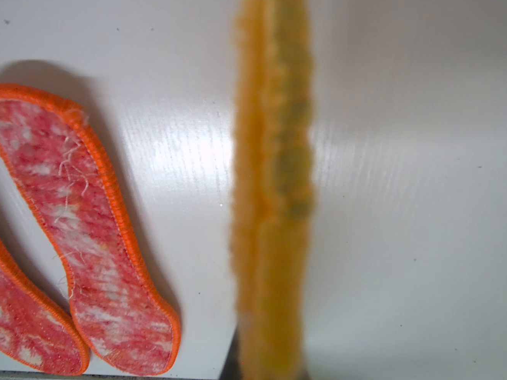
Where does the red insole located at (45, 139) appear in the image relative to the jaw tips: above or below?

above

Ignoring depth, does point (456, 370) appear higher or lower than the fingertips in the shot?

lower

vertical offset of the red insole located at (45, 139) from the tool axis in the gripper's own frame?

up by 1.7 in

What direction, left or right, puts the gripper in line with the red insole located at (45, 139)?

left

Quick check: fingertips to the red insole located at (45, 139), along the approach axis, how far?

roughly 1.9 in

